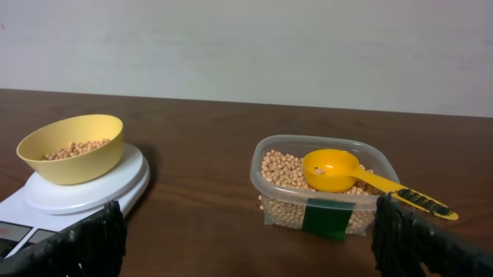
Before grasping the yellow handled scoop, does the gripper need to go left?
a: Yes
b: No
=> b: No
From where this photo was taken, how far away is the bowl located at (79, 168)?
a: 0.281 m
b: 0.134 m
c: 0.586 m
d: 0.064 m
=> a: 0.281 m
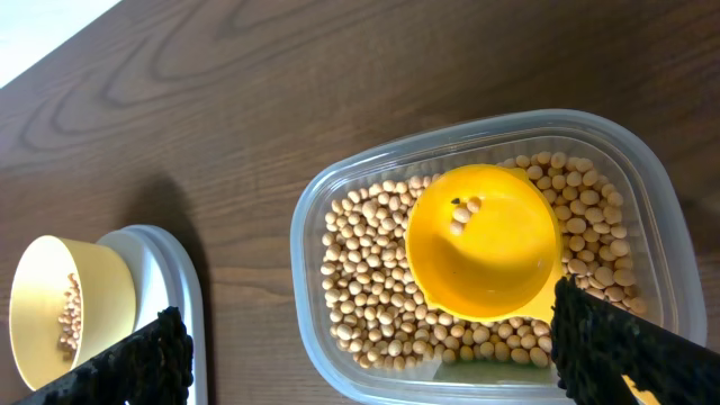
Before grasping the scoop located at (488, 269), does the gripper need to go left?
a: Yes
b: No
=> b: No
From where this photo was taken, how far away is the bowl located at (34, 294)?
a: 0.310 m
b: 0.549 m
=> a: 0.310 m
